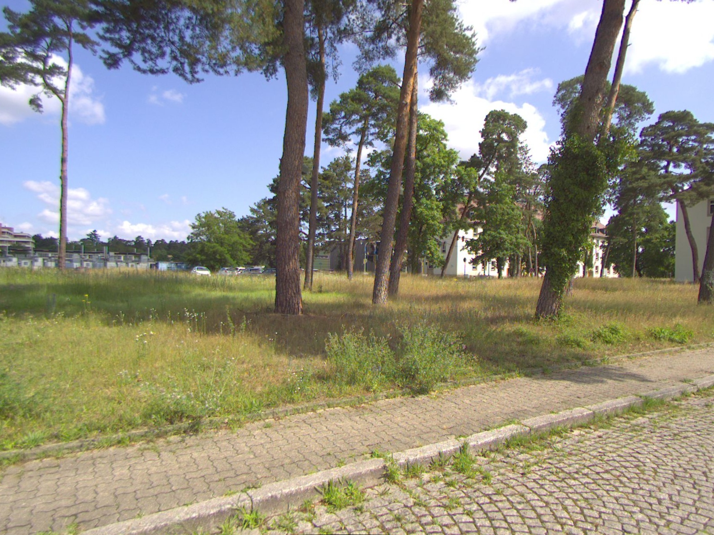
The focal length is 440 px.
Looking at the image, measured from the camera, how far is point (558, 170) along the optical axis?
390 inches

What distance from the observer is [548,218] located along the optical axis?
33.0 feet

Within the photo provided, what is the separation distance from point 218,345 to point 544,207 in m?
7.78

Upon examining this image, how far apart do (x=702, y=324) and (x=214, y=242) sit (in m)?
60.0

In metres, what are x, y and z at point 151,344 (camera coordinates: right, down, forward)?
(-3.35, 1.21, 7.08)

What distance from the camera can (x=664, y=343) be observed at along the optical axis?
9.06 metres

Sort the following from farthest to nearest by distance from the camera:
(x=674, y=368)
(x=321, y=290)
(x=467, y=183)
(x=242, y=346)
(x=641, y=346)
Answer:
(x=467, y=183)
(x=321, y=290)
(x=641, y=346)
(x=674, y=368)
(x=242, y=346)

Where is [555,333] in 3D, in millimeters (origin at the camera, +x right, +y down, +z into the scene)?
(3848, 1230, 8616)

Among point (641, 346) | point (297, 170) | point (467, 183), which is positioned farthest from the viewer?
point (467, 183)

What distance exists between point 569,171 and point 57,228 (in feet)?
121

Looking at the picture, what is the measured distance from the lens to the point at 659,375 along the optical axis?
21.9 feet

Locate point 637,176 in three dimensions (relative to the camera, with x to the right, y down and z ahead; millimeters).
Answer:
(30494, -9478, 48583)

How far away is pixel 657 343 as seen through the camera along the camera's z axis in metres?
8.93

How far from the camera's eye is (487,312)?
1168 cm

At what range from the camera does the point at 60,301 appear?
12.6 metres

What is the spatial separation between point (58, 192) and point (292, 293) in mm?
32121

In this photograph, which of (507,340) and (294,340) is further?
(507,340)

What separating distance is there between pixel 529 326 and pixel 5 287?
18.0 meters

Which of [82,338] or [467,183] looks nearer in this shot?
[82,338]

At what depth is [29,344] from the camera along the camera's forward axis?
6648 mm

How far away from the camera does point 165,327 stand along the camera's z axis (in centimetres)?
806

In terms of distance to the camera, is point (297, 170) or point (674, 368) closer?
point (674, 368)

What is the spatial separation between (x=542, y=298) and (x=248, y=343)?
22.4 feet
